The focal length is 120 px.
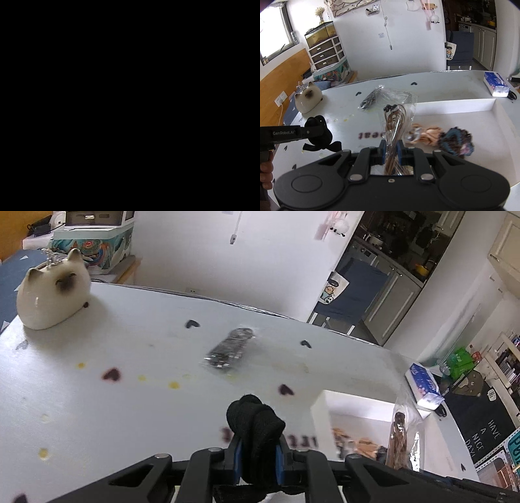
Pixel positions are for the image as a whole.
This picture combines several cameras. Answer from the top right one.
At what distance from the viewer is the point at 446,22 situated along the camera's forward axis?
2318 mm

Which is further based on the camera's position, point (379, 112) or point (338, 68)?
point (338, 68)

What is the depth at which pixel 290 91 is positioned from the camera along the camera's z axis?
975 millimetres

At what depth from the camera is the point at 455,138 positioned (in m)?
0.238

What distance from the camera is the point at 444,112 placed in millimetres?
354

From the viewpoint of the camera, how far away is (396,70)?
4.575 feet

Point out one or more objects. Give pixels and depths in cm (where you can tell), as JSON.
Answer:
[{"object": "black scrunchie", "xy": [319, 138], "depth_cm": 18.5}, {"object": "peach satin scrunchie", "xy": [429, 134], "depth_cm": 28.7}, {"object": "blue-brown knitted scrunchie", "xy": [454, 142], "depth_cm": 22.9}, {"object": "blue tissue pack", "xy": [495, 84]}]

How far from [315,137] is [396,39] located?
126.8 cm

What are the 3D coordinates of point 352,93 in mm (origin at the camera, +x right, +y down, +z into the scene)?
(-194, -96, 567)

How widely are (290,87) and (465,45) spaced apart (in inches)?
82.14

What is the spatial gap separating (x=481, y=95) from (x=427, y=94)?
0.228m

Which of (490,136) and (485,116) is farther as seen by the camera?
(485,116)

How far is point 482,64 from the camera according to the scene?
5.898ft

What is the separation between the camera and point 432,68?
52.93 inches

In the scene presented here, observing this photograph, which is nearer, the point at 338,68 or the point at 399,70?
the point at 338,68

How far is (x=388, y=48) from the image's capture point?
3.953 ft

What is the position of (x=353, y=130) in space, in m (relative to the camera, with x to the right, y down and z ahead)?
(-0.133, 0.059, 0.392)

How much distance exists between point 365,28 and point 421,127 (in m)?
1.246
